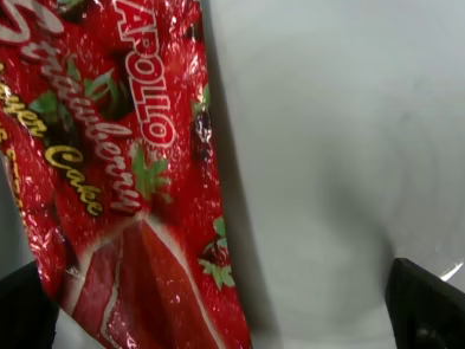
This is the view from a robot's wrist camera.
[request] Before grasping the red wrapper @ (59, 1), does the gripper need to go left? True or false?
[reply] True.
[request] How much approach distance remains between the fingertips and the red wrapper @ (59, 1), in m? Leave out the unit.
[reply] 0.010
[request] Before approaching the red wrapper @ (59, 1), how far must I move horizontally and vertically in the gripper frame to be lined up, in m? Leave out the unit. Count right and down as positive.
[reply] (-0.033, -0.063)
